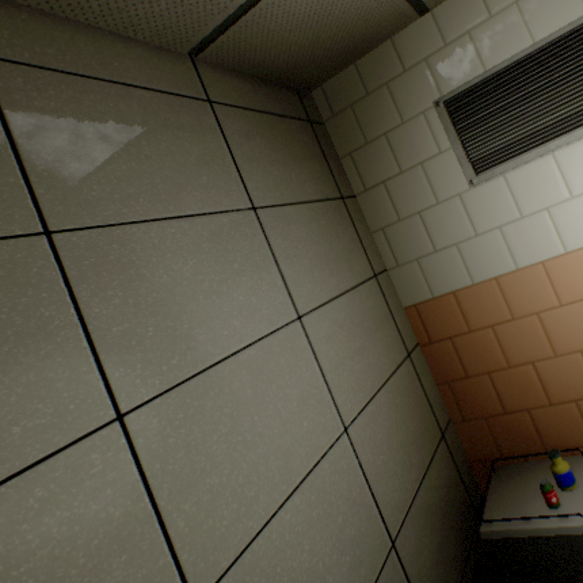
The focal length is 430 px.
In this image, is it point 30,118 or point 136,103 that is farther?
point 136,103

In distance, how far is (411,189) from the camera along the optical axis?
2.39 metres

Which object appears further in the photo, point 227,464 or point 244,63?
point 244,63

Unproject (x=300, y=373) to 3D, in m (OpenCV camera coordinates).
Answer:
(0.04, 0.30, 1.70)

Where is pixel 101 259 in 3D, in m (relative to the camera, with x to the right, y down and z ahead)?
(-0.50, -0.09, 1.23)

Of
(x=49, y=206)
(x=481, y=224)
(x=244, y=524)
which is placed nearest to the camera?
(x=49, y=206)

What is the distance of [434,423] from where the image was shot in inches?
95.7

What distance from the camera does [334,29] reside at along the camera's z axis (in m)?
1.94

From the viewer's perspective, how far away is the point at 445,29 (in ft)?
6.81

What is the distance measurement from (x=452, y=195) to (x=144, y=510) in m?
1.97

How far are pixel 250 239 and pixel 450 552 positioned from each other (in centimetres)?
176

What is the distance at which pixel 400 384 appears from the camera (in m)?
2.28

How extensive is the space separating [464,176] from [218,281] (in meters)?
1.49

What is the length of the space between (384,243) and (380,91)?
0.89m

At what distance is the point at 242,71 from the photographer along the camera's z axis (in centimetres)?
204

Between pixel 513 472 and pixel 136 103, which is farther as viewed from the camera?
pixel 513 472

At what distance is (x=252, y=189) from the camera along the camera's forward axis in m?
1.83

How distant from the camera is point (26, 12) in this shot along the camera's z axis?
50.4 inches

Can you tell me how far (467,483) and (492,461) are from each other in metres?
0.21

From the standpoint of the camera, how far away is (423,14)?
2.10 metres

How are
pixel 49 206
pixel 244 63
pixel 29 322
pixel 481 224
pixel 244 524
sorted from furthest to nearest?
1. pixel 481 224
2. pixel 244 63
3. pixel 244 524
4. pixel 49 206
5. pixel 29 322

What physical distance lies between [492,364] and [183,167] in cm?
193

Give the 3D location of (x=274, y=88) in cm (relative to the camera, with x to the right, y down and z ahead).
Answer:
(-9, -109, 225)
